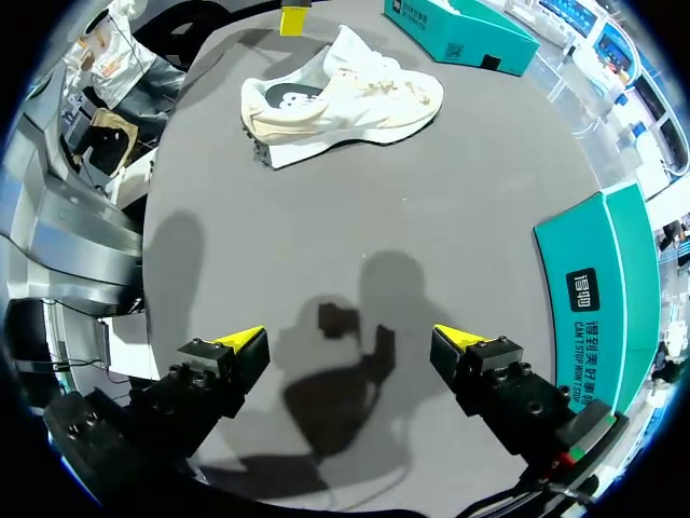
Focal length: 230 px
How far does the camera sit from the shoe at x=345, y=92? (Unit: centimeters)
Maybe 21.0 cm.

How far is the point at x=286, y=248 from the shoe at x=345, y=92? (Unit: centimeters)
About 19.3 cm.

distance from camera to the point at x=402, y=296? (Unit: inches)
Estimated at 9.8 in.

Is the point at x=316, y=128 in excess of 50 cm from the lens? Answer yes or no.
No

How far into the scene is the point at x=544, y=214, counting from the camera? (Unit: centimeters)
26.8 cm.

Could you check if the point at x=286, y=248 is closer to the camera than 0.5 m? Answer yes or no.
Yes

